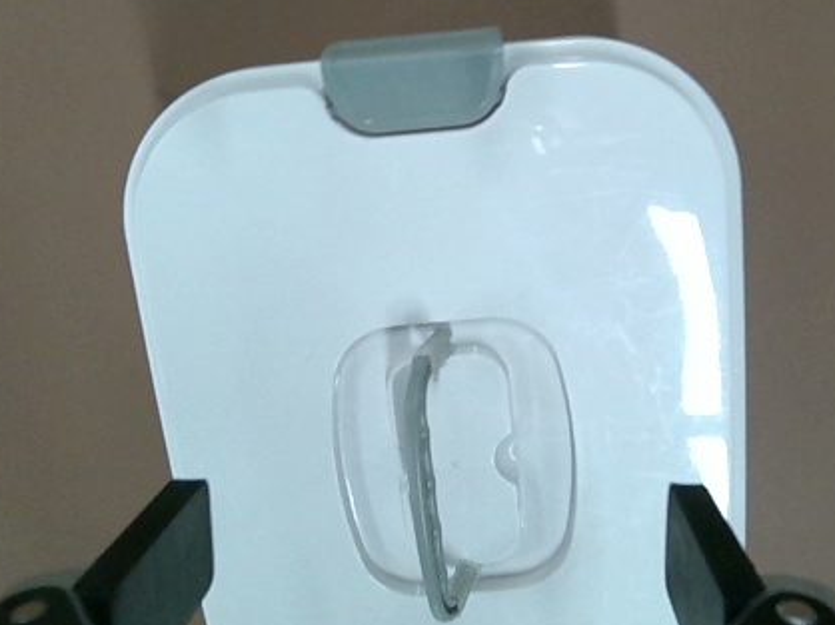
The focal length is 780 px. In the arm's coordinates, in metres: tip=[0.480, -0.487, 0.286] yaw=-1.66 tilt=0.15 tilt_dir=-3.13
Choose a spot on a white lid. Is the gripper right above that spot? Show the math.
White lid: pixel (568, 222)
Where the gripper would land: (455, 309)
Offset right in the image ≈ 0.044 m
Offset up in the image ≈ 0.034 m
Image right, in the arm's axes = (cos(yaw), sin(yaw)) = (cos(-1.66), sin(-1.66)) = (-0.089, -0.996)
Image up, in the arm's axes = (-sin(yaw), cos(yaw)) = (0.996, -0.089)
Move = offset right * image right + offset up * image up = 0.044 * (-0.089, -0.996) + 0.034 * (0.996, -0.089) = (0.030, -0.047) m
Target = tip + move = (0.480, -0.487) + (0.030, -0.047) = (0.510, -0.534) m
Distance to move = sqrt(0.030^2 + (-0.047)^2) = 0.056 m
Lined up (within 0.02 m)? 0.056 >= 0.02, so no
